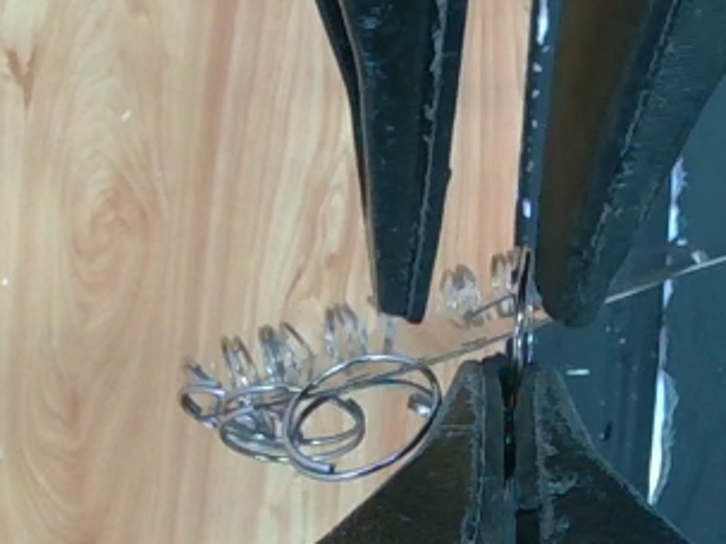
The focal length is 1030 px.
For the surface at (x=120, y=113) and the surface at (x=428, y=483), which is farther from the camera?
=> The surface at (x=120, y=113)
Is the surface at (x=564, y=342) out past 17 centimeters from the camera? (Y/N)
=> Y
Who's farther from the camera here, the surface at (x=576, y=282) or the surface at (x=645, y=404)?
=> The surface at (x=645, y=404)
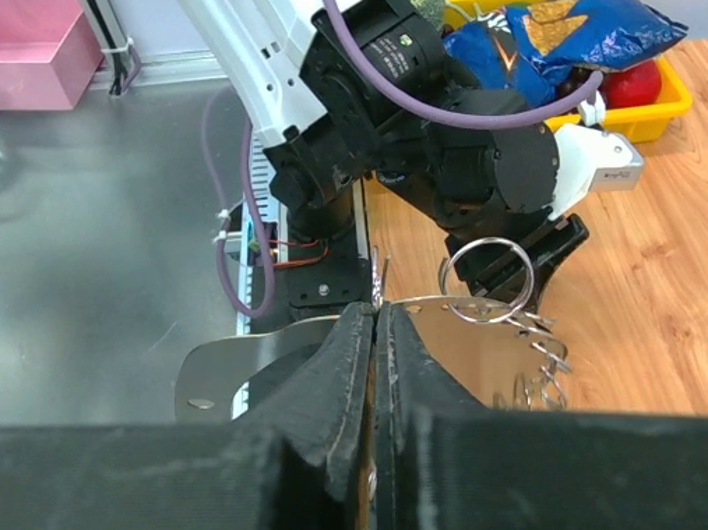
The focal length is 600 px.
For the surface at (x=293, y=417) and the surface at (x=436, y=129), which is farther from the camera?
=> The surface at (x=436, y=129)
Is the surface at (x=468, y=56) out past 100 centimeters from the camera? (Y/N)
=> N
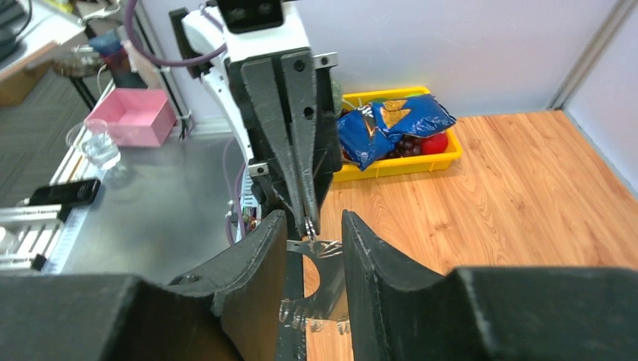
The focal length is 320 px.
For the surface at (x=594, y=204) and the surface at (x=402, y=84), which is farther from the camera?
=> The surface at (x=402, y=84)
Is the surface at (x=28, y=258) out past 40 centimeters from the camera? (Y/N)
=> Y
